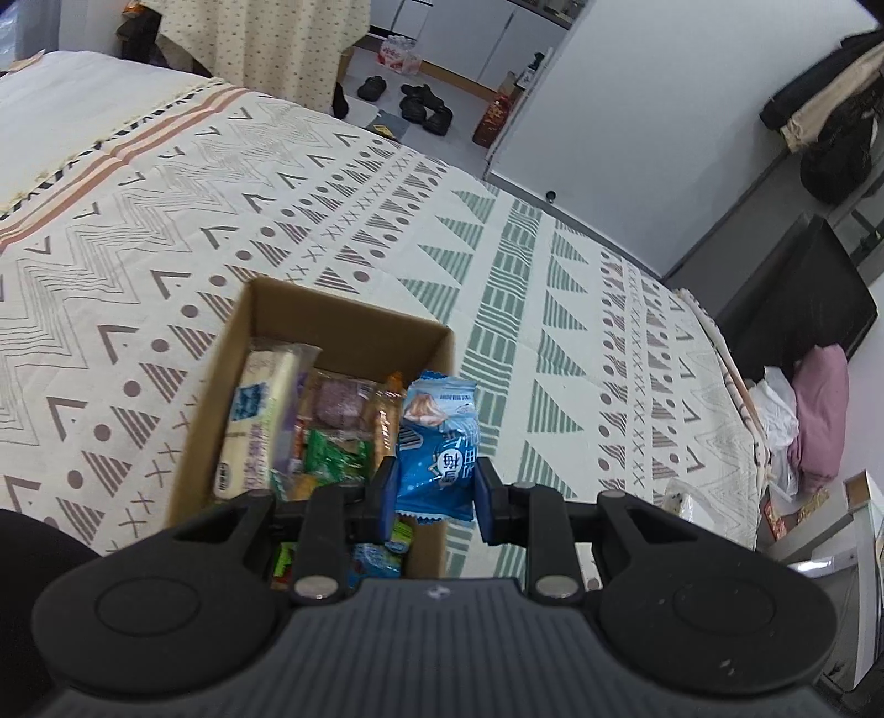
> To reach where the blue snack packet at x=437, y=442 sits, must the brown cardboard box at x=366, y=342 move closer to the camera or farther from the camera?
closer
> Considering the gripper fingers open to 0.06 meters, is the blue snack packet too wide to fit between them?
No
